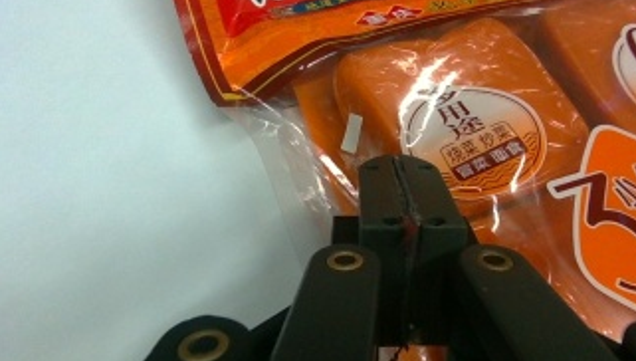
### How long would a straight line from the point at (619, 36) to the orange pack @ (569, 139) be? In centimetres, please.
About 4.4 centimetres apart.

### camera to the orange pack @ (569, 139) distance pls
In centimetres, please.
It's about 10.1 centimetres away.

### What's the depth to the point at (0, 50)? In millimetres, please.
That's 147 millimetres.

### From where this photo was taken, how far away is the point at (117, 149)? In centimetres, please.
The depth is 13.0 centimetres.

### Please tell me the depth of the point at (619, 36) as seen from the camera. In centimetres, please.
I'd estimate 11.7 centimetres.

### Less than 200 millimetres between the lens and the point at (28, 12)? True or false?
true

